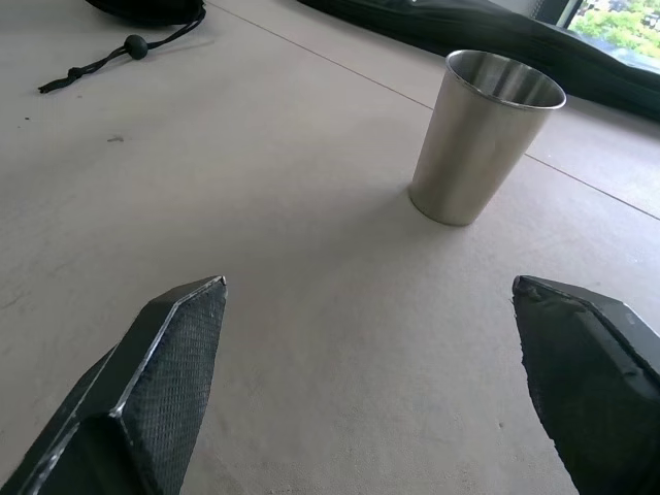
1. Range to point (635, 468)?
It's about 6.1 centimetres away.
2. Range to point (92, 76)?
It's about 27.9 centimetres away.
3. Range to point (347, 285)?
It's about 19.3 centimetres away.
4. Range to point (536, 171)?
It's about 29.7 centimetres away.
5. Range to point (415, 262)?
It's about 21.2 centimetres away.
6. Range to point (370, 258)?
It's about 20.9 centimetres away.
